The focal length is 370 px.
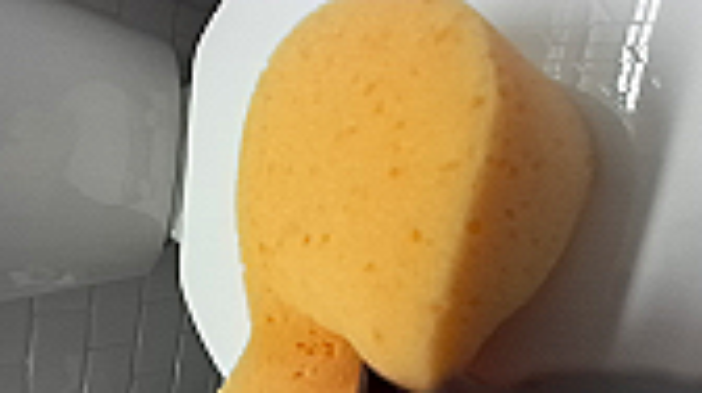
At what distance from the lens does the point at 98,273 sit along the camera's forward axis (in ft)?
1.222

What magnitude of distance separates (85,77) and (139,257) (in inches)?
7.36

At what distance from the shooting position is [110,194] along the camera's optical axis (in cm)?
36.7

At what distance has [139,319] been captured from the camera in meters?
0.684

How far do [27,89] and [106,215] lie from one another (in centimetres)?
12.9

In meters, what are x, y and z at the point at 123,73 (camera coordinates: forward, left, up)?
(0.360, 0.216, 0.126)

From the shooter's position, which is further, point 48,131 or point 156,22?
point 156,22

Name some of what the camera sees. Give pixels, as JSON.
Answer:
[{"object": "sponge", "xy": [386, 198]}]

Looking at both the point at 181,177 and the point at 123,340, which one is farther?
the point at 123,340

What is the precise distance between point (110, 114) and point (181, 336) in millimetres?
542

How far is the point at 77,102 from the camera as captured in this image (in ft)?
1.127

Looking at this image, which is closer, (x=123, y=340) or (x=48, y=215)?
(x=48, y=215)

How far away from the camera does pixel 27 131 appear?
0.326 metres

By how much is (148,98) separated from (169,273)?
43.1 centimetres

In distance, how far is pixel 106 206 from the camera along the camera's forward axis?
1.201ft

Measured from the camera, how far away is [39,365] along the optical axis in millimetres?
598

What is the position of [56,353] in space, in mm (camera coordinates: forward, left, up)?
(610, 479, -259)

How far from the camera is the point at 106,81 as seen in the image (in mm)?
354
